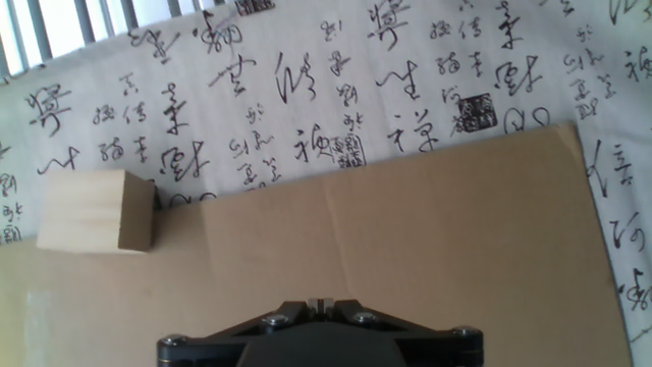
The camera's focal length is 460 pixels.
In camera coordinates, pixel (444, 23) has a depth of 16.3 in.
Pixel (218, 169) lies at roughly 16.0 in from the camera.
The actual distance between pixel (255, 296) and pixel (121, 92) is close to 8.4 in.
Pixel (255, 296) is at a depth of 15.7 in.
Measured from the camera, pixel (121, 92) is 16.1 in away.
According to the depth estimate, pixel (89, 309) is 15.5 in from the camera.
